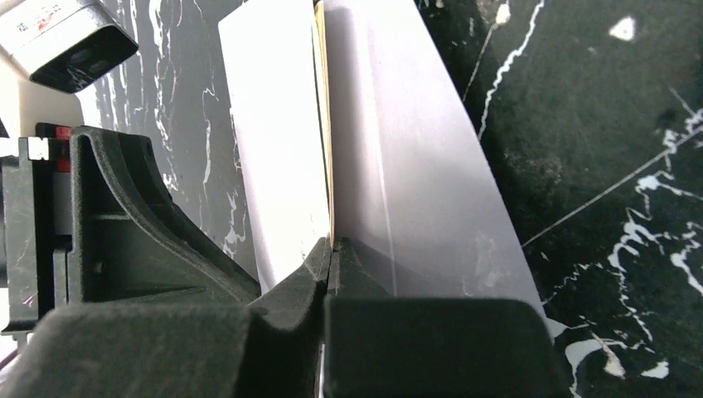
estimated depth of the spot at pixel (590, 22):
7.6 cm
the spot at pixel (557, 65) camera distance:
8.3 cm
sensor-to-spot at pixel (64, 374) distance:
2.9 cm
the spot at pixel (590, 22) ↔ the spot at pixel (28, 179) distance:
19.4 cm
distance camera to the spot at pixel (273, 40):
16.3 cm
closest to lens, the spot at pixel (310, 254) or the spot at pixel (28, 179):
the spot at pixel (310, 254)
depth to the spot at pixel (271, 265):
20.4 cm
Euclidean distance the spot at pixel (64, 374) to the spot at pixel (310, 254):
9.1 cm
